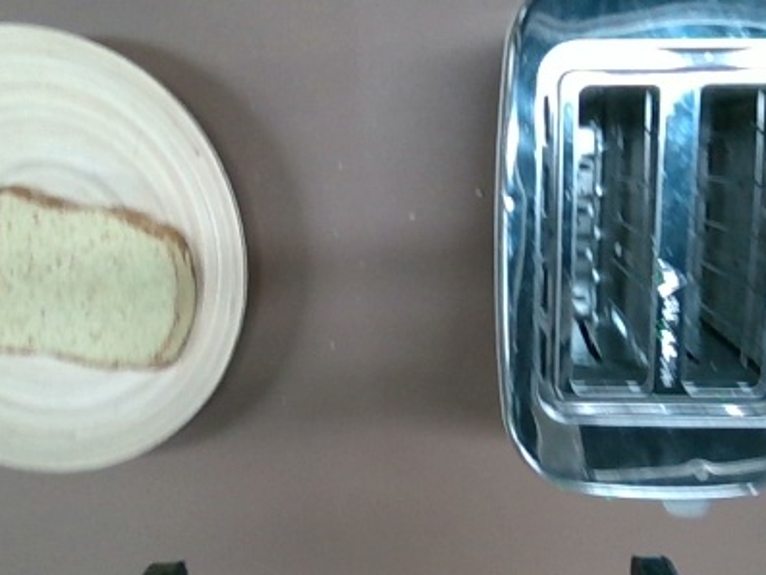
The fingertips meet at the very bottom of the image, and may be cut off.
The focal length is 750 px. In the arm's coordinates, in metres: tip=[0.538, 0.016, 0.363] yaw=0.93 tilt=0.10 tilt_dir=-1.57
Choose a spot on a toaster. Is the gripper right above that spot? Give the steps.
Toaster: pixel (674, 220)
Where the gripper would land: (482, 292)
Gap right in the picture ≈ 0.093 m
Gap up in the picture ≈ 0.062 m
Picture right, in the arm's axes = (cos(yaw), sin(yaw)) = (cos(0.93), sin(0.93)) = (0.598, 0.802)
Picture up, in the arm's axes = (-sin(yaw), cos(yaw)) = (-0.802, 0.598)
Move = gap right × picture right + gap up × picture up = 0.093 × (0.598, 0.802) + 0.062 × (-0.802, 0.598) = (0.006, 0.112) m
New position = tip + move = (0.538, 0.016) + (0.006, 0.112) = (0.544, 0.128) m
Length of the move = √(0.006² + 0.112²) = 0.112 m
Lined up (within 0.02 m)? 0.112 ≥ 0.02, so no
